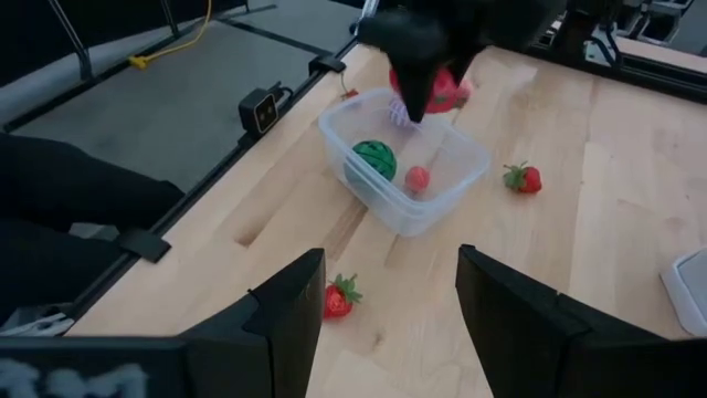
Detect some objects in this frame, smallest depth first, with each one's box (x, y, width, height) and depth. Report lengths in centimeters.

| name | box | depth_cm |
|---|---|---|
| red strawberry | [324, 274, 38, 46] | 32.3 |
| green ball | [352, 140, 45, 41] | 39.6 |
| clear plastic container | [319, 88, 170, 149] | 41.2 |
| red strawberry | [504, 163, 38, 30] | 44.4 |
| small black camera | [239, 88, 39, 51] | 46.3 |
| yellow cord | [128, 0, 84, 70] | 196.3 |

